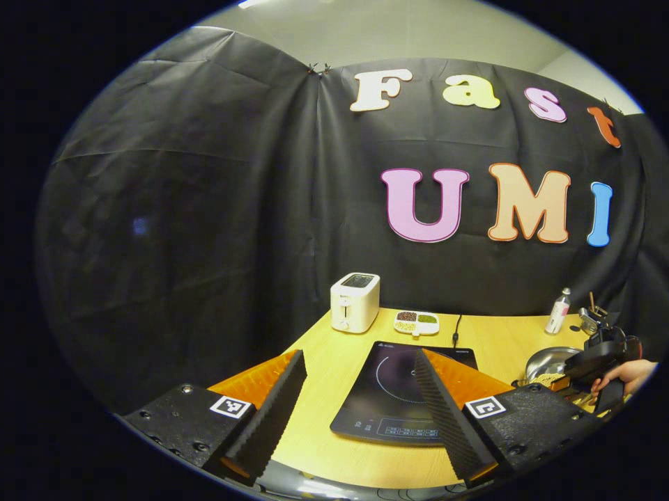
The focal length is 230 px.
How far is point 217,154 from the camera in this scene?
20.48 inches

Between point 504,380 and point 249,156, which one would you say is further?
point 249,156

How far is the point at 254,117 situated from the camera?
611 mm

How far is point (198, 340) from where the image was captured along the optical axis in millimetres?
516

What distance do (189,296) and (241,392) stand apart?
0.553 meters

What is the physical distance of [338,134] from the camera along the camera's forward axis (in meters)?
0.861

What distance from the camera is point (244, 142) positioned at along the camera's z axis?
0.605 meters

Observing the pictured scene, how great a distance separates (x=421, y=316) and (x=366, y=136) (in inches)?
32.66

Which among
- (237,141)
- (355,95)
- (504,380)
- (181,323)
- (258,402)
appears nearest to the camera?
(258,402)

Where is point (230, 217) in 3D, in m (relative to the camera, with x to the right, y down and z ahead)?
(-0.315, -0.112, 0.613)

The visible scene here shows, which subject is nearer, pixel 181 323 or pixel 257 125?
pixel 181 323

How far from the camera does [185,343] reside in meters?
0.475

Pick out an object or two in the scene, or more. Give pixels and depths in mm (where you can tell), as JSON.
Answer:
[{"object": "cooktop", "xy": [395, 396], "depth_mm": 320}, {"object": "toaster", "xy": [355, 303], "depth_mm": 635}, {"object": "small bottle", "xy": [558, 312]}, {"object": "divided dish", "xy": [417, 322], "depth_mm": 680}, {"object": "pot", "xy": [546, 361]}]

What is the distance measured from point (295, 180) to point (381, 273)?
22.03 inches

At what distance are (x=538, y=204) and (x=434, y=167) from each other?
416mm

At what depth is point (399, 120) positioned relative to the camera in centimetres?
72.2

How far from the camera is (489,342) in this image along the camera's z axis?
1.665ft

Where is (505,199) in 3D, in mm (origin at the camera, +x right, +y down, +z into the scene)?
(569, -203, 571)
